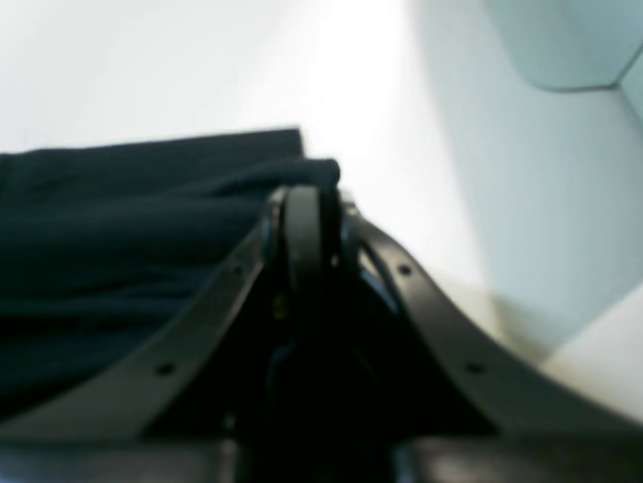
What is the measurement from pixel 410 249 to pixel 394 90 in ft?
0.43

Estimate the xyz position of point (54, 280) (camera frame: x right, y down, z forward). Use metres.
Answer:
(-0.128, 0.018, 0.176)

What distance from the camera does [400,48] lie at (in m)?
0.29

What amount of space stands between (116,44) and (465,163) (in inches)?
11.34

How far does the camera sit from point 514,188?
22.5 cm

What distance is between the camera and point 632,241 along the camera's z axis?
0.679 ft

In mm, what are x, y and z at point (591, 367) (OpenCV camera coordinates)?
(130, 60, 174)

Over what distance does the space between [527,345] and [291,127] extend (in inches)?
7.49

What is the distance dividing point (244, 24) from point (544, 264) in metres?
0.29

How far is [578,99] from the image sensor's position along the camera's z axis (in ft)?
0.86

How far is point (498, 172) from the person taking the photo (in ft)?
0.76

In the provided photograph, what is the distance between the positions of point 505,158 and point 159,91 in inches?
9.71

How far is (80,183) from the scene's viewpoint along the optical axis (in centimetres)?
20.6

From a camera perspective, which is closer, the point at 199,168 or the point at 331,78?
the point at 199,168

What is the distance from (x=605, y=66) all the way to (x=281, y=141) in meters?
0.25

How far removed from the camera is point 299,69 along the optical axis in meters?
0.28

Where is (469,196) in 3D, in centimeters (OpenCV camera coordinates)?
(9.0, -2.7, 22.2)

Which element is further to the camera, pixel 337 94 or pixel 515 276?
pixel 337 94

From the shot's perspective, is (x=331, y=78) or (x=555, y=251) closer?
(x=555, y=251)

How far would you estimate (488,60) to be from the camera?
0.927 ft

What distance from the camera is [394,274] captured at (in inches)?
3.15
